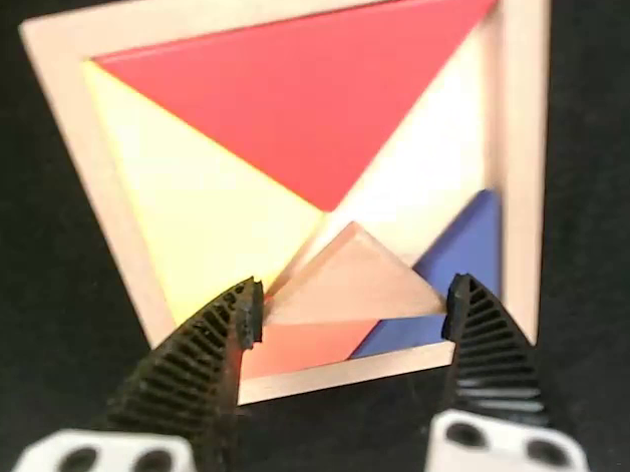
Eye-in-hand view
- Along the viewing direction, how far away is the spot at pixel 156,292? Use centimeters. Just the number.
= 13.7
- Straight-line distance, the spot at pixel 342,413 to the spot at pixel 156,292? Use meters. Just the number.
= 0.084
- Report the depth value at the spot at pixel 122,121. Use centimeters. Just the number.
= 11.6
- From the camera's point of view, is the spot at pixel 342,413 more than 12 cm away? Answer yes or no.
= Yes
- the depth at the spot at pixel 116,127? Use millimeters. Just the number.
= 117
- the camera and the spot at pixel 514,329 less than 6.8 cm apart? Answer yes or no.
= No
